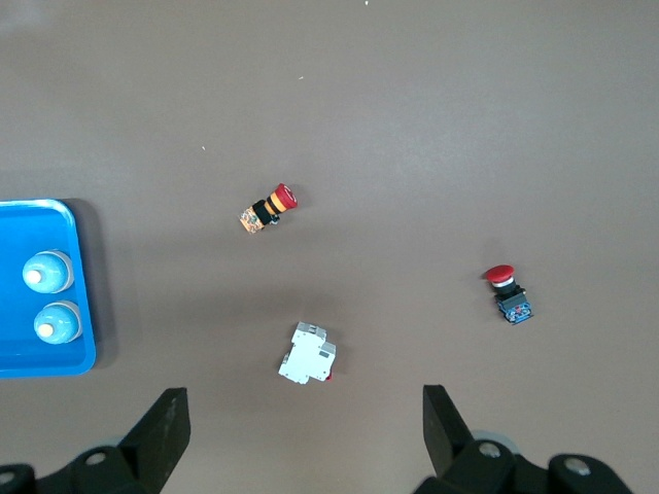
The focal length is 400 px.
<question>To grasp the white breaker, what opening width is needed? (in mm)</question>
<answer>60 mm</answer>
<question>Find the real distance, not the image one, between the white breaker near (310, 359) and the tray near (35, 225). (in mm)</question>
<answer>455 mm</answer>
